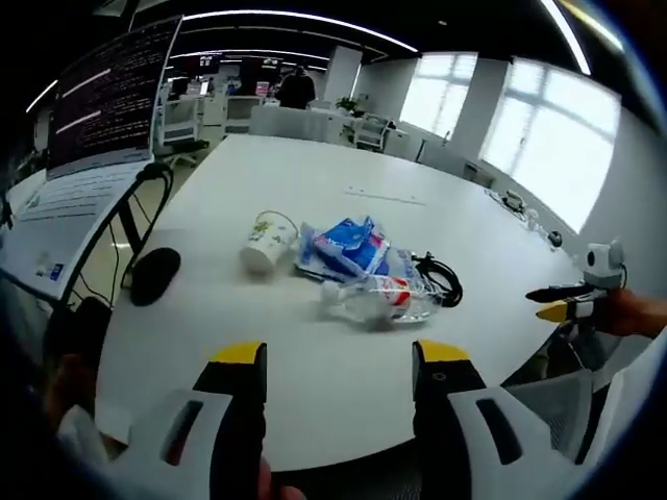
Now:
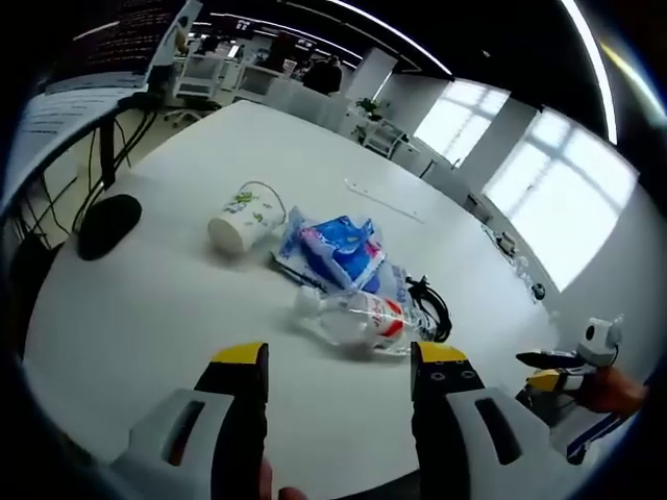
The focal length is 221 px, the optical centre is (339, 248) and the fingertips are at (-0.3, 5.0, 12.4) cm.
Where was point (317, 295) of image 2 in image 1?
[337, 287]
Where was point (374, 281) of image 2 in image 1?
[383, 266]
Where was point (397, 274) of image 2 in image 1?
[403, 256]
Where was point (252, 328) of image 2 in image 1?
[291, 324]
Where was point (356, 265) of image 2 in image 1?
[365, 256]
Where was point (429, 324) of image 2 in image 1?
[435, 289]
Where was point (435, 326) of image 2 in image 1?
[441, 291]
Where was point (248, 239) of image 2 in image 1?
[273, 257]
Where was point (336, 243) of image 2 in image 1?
[343, 243]
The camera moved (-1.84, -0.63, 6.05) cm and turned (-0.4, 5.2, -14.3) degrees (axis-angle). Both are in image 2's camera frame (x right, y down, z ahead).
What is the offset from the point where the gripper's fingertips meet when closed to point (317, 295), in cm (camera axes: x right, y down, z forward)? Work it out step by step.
Same point in image 1: (337, 287)
Lens distortion: too large to triangulate
Depth by eye ≈ 20.5 cm
Right of the camera ≈ -2.1 cm
Down from the camera ≈ 4.5 cm
From the fingertips = (right, down, depth) - fingertips = (-2.1, 4.5, 20.5) - (-0.3, 5.0, 12.4) = (-1.8, -0.5, 8.1) cm
Would closing now pinch that exact spot? no
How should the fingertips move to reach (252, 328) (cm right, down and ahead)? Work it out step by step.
Same point in image 1: (291, 324)
Lens distortion: too large to triangulate
Depth by eye ≈ 19.1 cm
Right of the camera ≈ -8.4 cm
Down from the camera ≈ 7.8 cm
From the fingertips = (right, down, depth) - fingertips = (-8.4, 7.8, 19.1) - (-0.3, 5.0, 12.4) = (-8.1, 2.8, 6.7) cm
Would closing now pinch that exact spot? no
